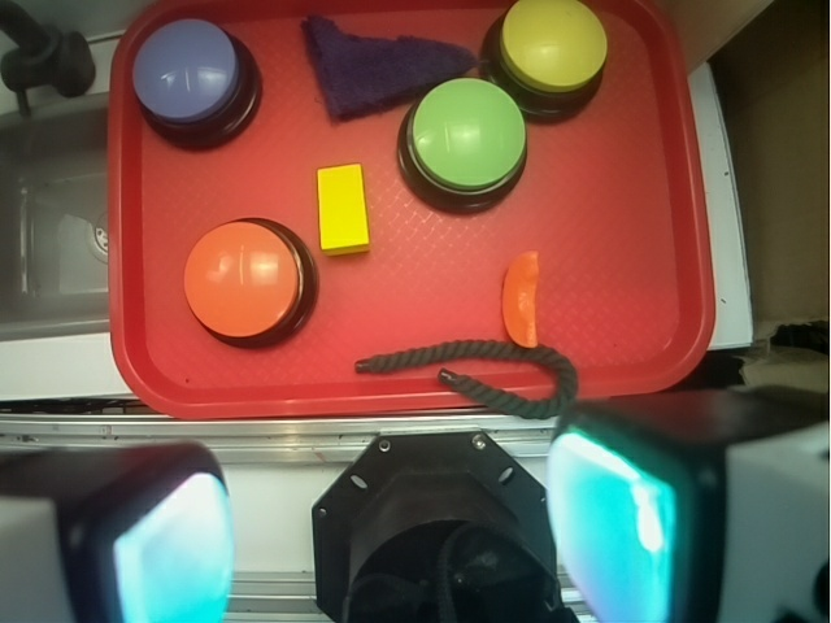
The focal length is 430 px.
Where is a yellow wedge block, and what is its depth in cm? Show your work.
Pixel: (342, 208)
Opposite edges: (337, 166), (346, 253)
Apparent size = √((346 − 337)² + (253 − 166)²) = 87 px
Actual size ≈ 5.9 cm
Depth = focal length × actual size ÷ apparent size = 430 × 5.9 ÷ 87 = 29.2 cm
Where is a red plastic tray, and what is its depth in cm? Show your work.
Pixel: (388, 382)
Opposite edges: (110, 210), (703, 205)
Apparent size = √((703 − 110)² + (210 − 205)²) = 593 px
Actual size ≈ 40.0 cm
Depth = focal length × actual size ÷ apparent size = 430 × 40.0 ÷ 593 = 29.0 cm
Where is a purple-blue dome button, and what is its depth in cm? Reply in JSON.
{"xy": [191, 78], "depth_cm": 26.1}
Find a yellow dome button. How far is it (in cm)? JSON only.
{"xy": [553, 49], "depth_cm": 25.7}
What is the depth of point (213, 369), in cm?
28.0
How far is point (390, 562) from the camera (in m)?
0.191
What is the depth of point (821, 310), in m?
0.241
